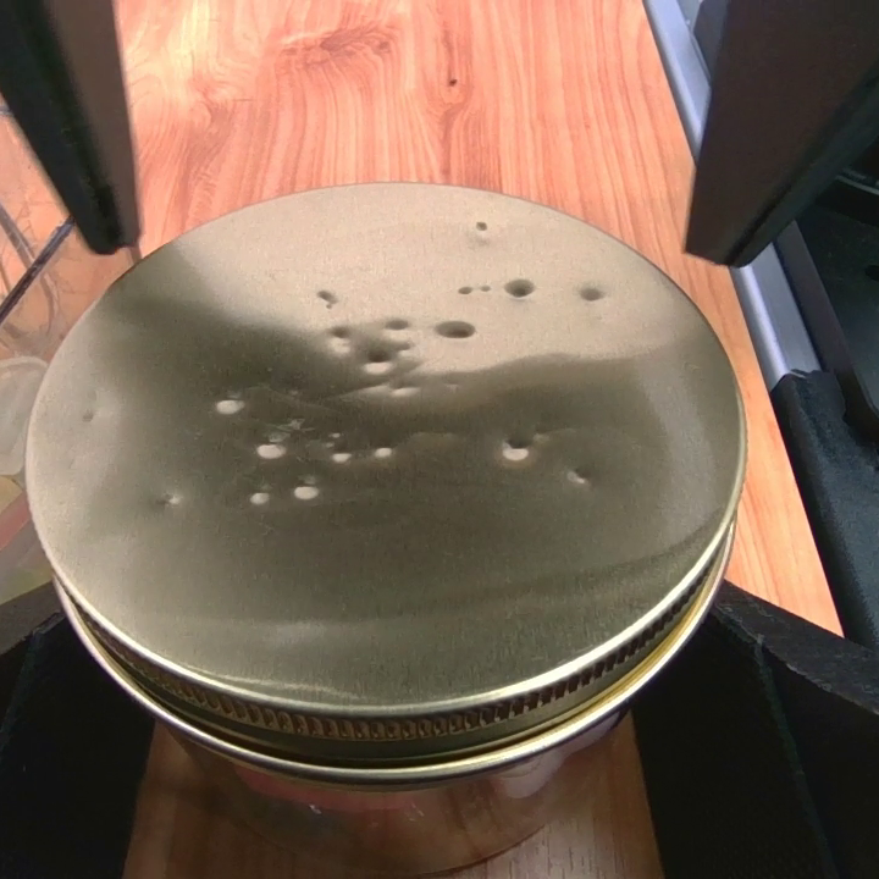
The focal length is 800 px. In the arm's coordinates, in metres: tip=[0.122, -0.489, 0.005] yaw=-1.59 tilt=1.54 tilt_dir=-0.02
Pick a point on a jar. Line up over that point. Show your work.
Jar: pixel (377, 825)
Going straight down, the gripper lands at: (395, 548)
Offset right in the image ≈ -0.001 m
Offset up in the image ≈ -0.054 m
Image right, in the arm's axes = (cos(yaw), sin(yaw)) = (cos(-1.59), sin(-1.59)) = (-0.019, -1.000)
Image up, in the arm's axes = (-sin(yaw), cos(yaw)) = (1.000, -0.019)
Move = offset right * image right + offset up * image up = -0.001 * (-0.019, -1.000) + (-0.054) * (1.000, -0.019) = (-0.054, 0.002) m
New position = tip + move = (0.122, -0.489) + (-0.054, 0.002) = (0.068, -0.487) m
Length of the move = sqrt((-0.054)^2 + 0.002^2) = 0.054 m
Lined up already (within 0.02 m)? 0.054 >= 0.02, so no
